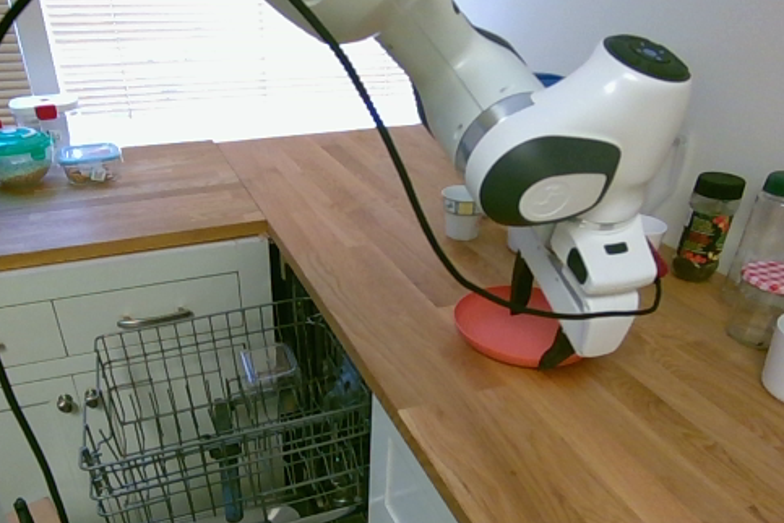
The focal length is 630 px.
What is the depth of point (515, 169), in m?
0.46
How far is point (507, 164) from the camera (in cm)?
46.3
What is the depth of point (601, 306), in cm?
55.6
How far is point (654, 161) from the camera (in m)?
0.50
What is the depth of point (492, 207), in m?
0.49
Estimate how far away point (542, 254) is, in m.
0.65
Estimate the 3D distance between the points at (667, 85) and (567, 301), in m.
0.21
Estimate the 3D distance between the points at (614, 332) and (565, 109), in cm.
21.5
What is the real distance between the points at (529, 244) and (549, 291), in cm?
6.0
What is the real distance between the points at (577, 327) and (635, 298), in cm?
6.0
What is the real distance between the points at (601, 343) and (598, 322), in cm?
3.1
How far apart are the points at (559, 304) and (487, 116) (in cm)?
22.3
